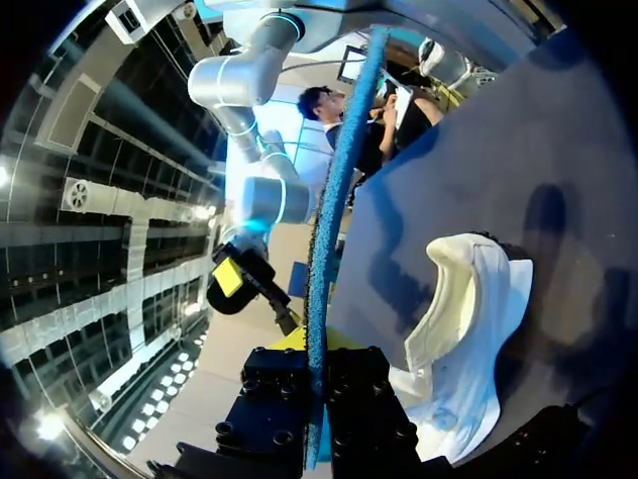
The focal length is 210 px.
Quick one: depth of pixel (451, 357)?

12.7 centimeters, roughly.

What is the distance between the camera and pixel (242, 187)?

The depth is 41.9 centimeters.

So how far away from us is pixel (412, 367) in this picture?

Close to 17.4 centimeters.

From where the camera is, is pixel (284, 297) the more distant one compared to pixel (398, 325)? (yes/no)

No

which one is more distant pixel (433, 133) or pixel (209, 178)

Pixel (209, 178) is further away.

